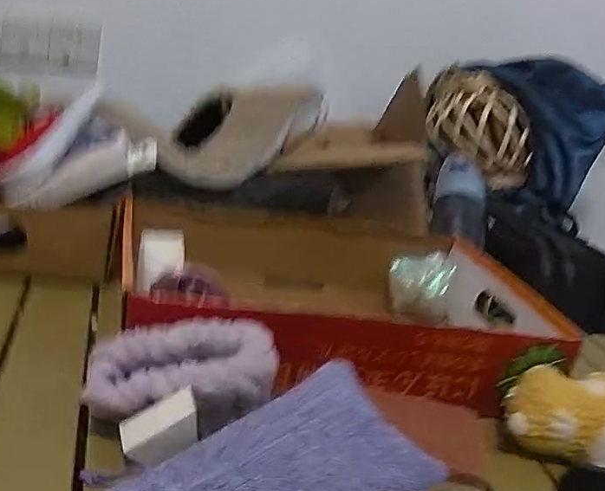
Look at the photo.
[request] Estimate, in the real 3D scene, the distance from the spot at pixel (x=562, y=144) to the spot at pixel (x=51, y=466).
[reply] The distance of the spot at pixel (x=562, y=144) from the spot at pixel (x=51, y=466) is about 962 mm.
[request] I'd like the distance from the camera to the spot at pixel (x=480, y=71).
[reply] The spot at pixel (x=480, y=71) is at a depth of 1075 mm.
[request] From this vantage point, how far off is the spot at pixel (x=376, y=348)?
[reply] From the viewpoint of this photo, the spot at pixel (x=376, y=348) is 399 mm away.
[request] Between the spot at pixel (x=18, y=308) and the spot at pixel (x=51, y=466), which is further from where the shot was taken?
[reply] Of the pair the spot at pixel (x=51, y=466) and the spot at pixel (x=18, y=308), the one farther out is the spot at pixel (x=18, y=308).
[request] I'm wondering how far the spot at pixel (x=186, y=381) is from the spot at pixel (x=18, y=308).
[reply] The straight-line distance between the spot at pixel (x=18, y=308) and the spot at pixel (x=186, y=381) is 220 mm.
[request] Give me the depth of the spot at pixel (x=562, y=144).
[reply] The depth of the spot at pixel (x=562, y=144) is 1021 mm.
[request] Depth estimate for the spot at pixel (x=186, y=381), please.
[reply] The spot at pixel (x=186, y=381) lies at roughly 320 mm from the camera.
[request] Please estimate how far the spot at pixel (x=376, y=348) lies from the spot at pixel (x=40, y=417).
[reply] The spot at pixel (x=376, y=348) and the spot at pixel (x=40, y=417) are 207 mm apart.
